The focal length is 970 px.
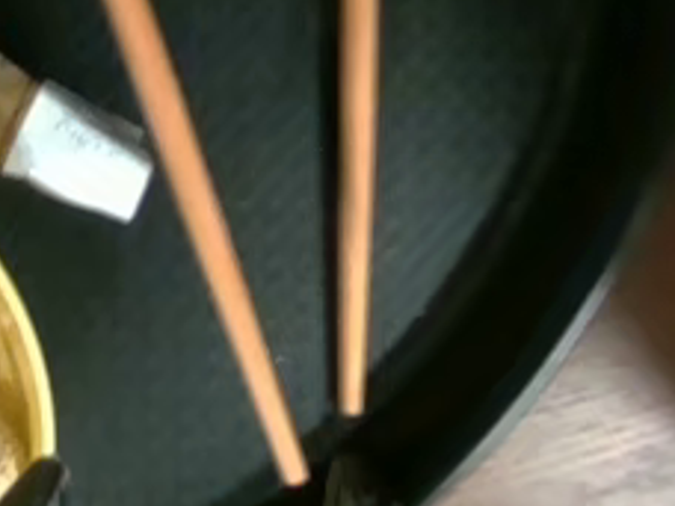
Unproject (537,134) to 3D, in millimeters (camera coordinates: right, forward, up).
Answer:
(45, 230, 28)

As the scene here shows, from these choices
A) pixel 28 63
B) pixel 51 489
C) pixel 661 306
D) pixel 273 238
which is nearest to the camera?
pixel 51 489

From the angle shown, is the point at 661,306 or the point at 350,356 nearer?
the point at 350,356

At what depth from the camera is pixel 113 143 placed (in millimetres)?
166

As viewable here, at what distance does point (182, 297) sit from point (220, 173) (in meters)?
0.029

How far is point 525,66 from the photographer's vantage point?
0.225 meters

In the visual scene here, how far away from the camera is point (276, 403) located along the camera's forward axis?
0.216m

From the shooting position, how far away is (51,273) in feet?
0.674

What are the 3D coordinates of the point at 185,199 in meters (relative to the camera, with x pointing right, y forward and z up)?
(-0.029, 0.181, 0.010)

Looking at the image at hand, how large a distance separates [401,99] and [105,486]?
111 millimetres

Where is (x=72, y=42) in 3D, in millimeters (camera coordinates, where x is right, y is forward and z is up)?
(-56, 196, 44)

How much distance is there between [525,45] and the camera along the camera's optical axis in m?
0.224

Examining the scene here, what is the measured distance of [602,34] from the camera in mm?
228

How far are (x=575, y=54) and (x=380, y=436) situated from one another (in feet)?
0.328

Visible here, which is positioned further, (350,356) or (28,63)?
(350,356)

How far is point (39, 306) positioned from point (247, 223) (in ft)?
0.162

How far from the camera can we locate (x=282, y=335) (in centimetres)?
22.3

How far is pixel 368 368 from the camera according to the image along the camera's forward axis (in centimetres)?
23.1

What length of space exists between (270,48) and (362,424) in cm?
9.1

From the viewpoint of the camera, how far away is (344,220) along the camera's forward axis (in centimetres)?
21.9

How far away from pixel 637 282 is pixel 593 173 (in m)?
0.034

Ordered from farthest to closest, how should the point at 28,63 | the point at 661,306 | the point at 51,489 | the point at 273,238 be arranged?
the point at 661,306 → the point at 273,238 → the point at 28,63 → the point at 51,489

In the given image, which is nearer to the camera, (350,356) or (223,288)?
(223,288)
